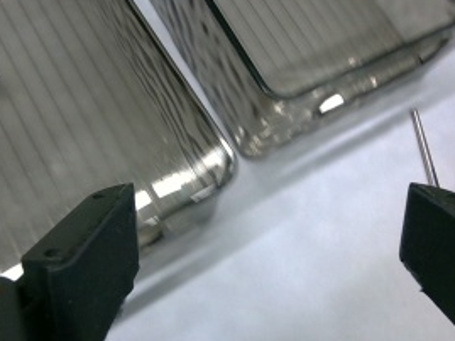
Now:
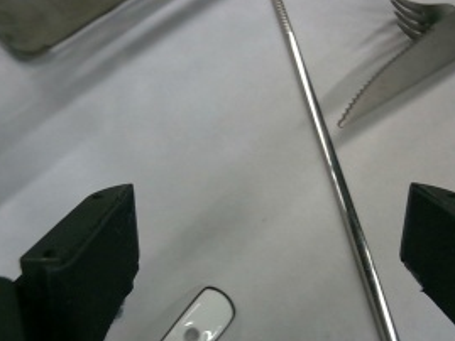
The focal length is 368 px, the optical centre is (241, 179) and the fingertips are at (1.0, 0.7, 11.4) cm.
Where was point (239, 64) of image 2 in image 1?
[392, 183]
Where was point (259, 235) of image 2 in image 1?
[401, 314]
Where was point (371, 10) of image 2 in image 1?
out of view
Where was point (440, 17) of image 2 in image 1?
out of view
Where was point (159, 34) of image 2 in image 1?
[340, 153]
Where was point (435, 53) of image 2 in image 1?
out of view
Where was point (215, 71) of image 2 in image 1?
[376, 186]
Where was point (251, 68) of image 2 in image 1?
[401, 187]
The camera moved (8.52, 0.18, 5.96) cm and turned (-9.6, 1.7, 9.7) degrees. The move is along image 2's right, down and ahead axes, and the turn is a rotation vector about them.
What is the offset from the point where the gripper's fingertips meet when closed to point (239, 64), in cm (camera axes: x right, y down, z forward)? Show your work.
Match in image 1: (392, 183)
Lens distortion: small
Without the rotation = (392, 183) rotated by (9.6, -1.7, -9.7) degrees = (375, 97)
Disparity in x = 375 − 239 = 136 px
Pixels from centre = 375 − 241 = 134 px
Depth = (focal length × move right − pixels from centre × move ahead) / disparity = (368 × 8.52 − 134 × 5.96) / 136 = (3135.36 − 798.64) / 136 = 2336.72 / 136 = 17.2 cm
Right of the camera = (x − centre x) × depth / focal length = (239 − 241) × 17.2 / 368 = -0.1 cm
Down from the camera = (y − centre y) × depth / focal length = (64 − 179) × 17.2 / 368 = -5.4 cm
Offset = (right, down, depth) − fingertips = (-0.1, -5.4, 17.2) − (1.0, 0.7, 11.4) = (-1.1, -6.1, 5.8) cm
Is that point where the fingertips would close? no
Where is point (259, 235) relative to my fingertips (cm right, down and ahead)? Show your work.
Match in image 1: (401, 314)
Lens distortion: small
Without the rotation = (401, 314) rotated by (9.6, -1.7, -9.7) degrees = (397, 221)
Disparity in x = 397 − 259 = 138 px
Pixels from centre = 397 − 241 = 156 px
Depth = (focal length × move right − pixels from centre × move ahead) / disparity = (368 × 8.52 − 156 × 5.96) / 138 = (3135.36 − 929.76) / 138 = 2205.6 / 138 = 16.0 cm
Right of the camera = (x − centre x) × depth / focal length = (259 − 241) × 16.0 / 368 = 0.8 cm
Down from the camera = (y − centre y) × depth / focal length = (235 − 179) × 16.0 / 368 = 2.4 cm
Offset = (right, down, depth) − fingertips = (0.8, 2.4, 16.0) − (1.0, 0.7, 11.4) = (-0.2, 1.7, 4.6) cm
Is that point where the fingertips would close? no
